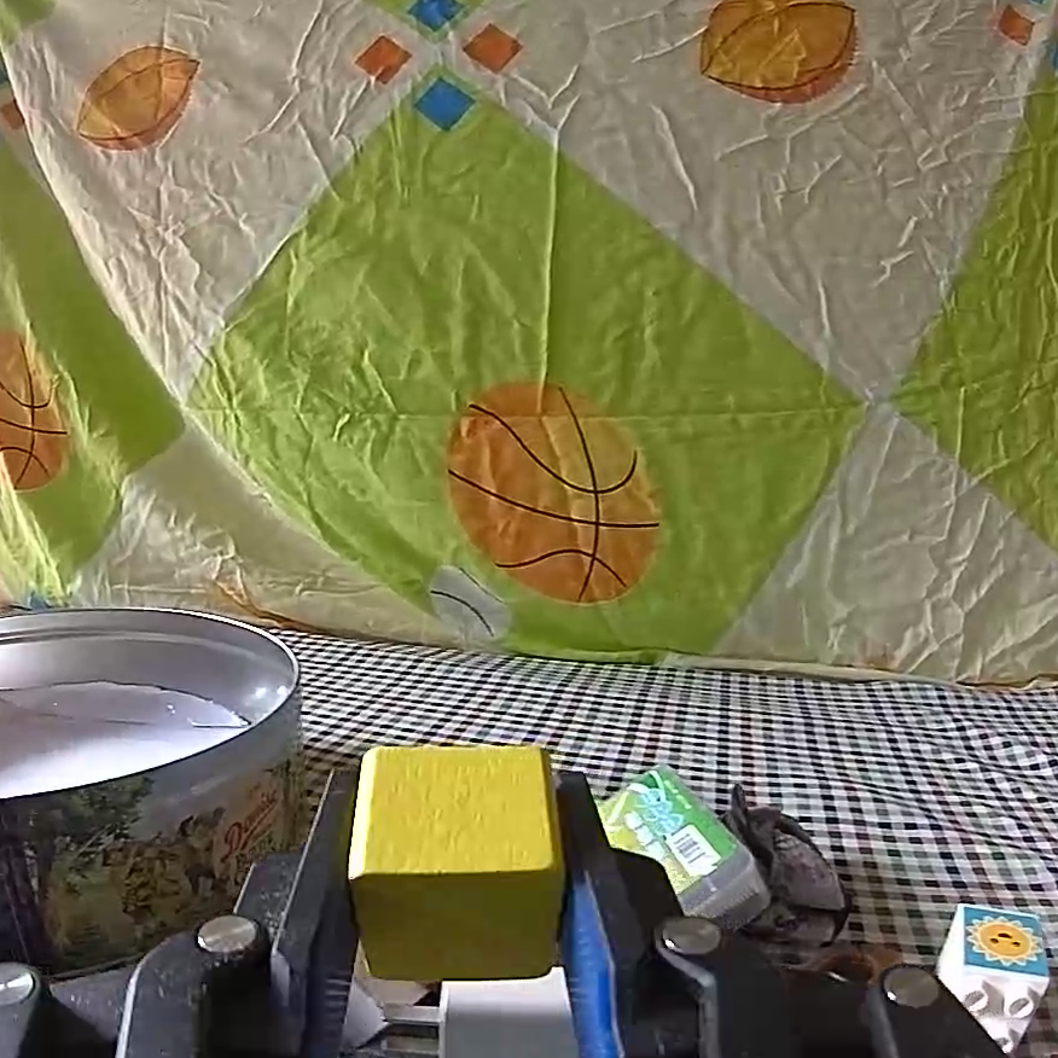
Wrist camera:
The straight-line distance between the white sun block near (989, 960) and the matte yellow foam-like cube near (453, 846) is 18.4 centimeters.
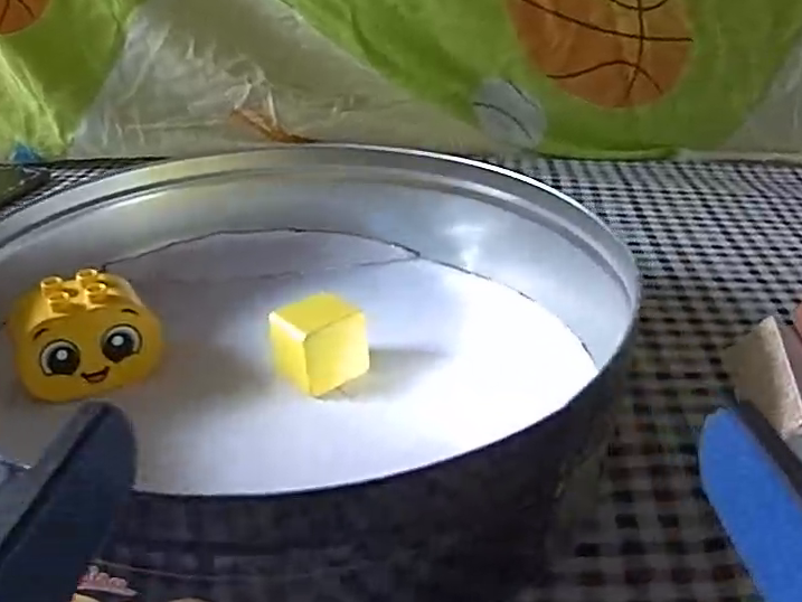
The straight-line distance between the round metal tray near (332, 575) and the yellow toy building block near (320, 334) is 12.5 centimeters.
